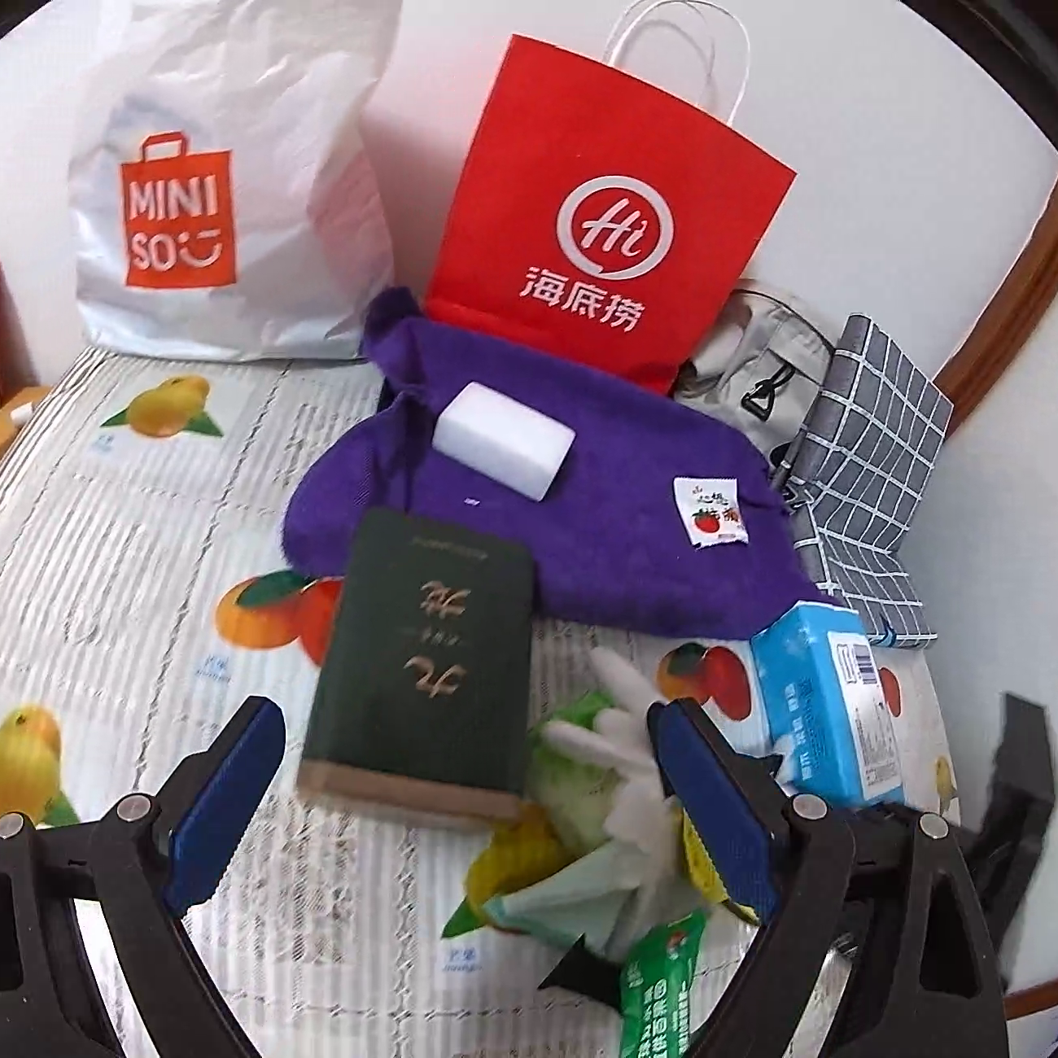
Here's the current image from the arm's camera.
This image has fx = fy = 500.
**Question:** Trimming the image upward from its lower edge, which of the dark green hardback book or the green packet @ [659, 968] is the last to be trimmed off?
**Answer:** The dark green hardback book.

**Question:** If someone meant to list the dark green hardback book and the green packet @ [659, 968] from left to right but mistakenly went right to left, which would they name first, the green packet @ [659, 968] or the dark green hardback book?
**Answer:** The green packet.

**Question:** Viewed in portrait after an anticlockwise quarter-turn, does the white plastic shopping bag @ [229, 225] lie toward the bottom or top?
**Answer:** Bottom.

